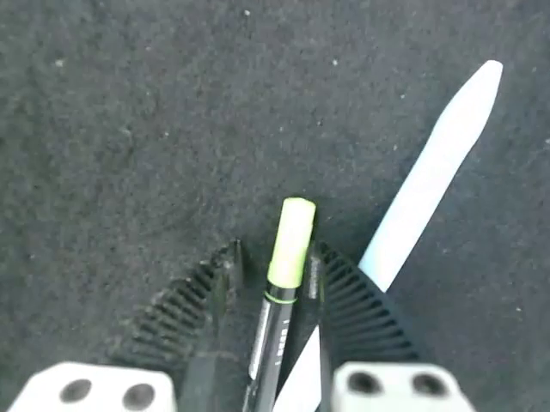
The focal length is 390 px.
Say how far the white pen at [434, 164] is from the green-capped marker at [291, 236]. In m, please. 0.045 meters.
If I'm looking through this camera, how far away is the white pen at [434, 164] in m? 0.108 meters.
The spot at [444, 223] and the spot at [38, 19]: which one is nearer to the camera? The spot at [38, 19].
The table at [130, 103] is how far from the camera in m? 0.104 meters.
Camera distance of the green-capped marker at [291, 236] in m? 0.114 meters.
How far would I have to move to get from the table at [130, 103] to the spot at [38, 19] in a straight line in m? 0.029 meters.
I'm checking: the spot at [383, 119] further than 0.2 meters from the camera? No.
